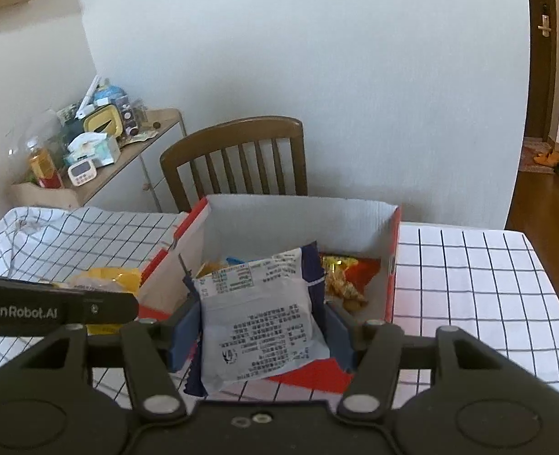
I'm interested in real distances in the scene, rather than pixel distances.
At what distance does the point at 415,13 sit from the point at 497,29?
0.931 ft

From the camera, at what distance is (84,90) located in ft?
3.622

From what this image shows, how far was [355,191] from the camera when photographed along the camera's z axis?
127.4cm

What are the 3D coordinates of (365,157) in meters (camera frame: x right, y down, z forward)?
(0.314, -0.251, 1.183)

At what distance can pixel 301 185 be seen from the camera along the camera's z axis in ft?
3.709

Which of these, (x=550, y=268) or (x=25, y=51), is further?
(x=550, y=268)

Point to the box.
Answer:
[388, 282]

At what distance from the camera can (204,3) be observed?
3.097ft

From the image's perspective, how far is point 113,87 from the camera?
3.703ft

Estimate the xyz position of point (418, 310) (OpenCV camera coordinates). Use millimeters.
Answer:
(180, 107, 403)

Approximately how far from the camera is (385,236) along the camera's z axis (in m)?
0.438

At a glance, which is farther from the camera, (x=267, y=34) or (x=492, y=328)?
(x=267, y=34)

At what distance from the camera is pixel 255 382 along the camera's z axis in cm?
35.9

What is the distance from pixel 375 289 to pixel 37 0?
1.374 meters

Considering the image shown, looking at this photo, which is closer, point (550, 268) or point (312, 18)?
point (312, 18)

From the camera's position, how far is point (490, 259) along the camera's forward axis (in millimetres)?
445

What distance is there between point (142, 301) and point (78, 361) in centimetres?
32.8

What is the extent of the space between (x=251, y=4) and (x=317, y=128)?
0.489m
